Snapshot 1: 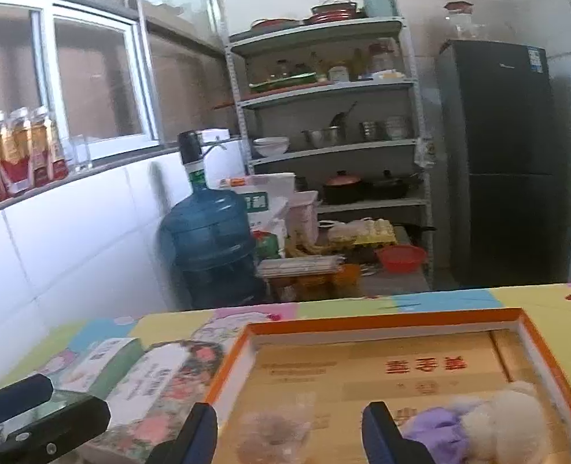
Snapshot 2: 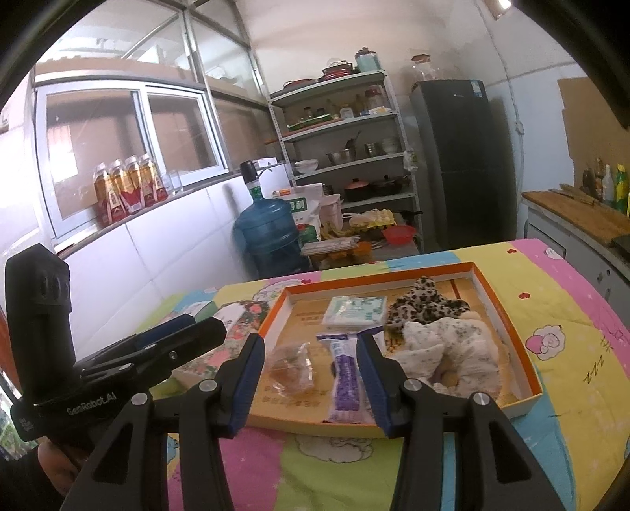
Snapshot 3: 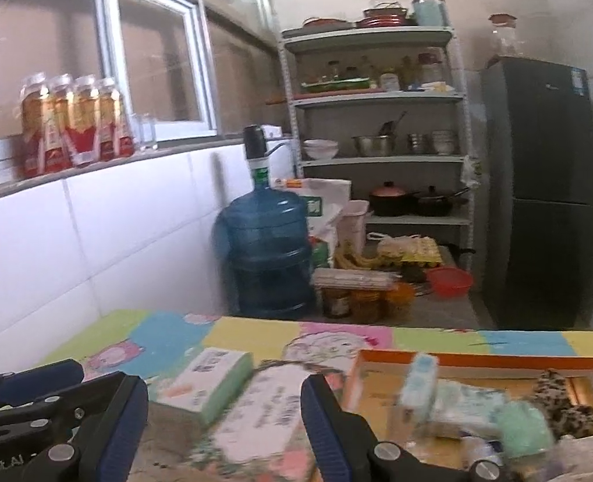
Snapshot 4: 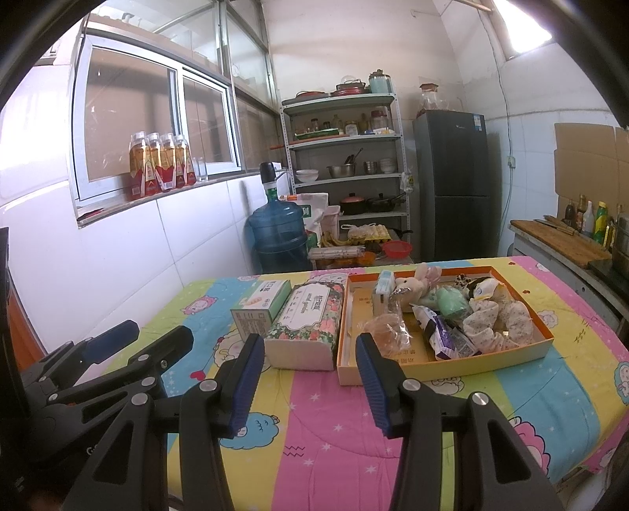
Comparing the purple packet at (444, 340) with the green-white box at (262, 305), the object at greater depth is the green-white box.
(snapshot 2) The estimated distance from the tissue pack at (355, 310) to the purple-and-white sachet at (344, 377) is 113mm.
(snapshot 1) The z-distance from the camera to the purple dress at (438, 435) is 178mm.
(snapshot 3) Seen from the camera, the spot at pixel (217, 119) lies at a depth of 1284mm.
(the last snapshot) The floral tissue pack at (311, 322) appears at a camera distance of 293mm.
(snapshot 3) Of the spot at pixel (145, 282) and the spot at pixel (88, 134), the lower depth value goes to the spot at pixel (88, 134).
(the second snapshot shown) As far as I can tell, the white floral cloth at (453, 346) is 166mm from the camera.
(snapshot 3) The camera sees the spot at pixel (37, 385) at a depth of 153mm.
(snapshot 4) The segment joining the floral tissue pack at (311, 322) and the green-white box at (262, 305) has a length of 81mm.
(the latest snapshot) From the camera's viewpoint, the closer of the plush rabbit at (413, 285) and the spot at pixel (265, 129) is the plush rabbit at (413, 285).
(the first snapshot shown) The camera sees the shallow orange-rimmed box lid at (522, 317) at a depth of 297mm.
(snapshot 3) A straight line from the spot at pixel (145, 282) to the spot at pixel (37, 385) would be 609mm long.
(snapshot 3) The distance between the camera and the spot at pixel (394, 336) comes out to 445mm.
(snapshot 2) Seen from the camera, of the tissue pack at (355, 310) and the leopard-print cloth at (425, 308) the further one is the tissue pack.
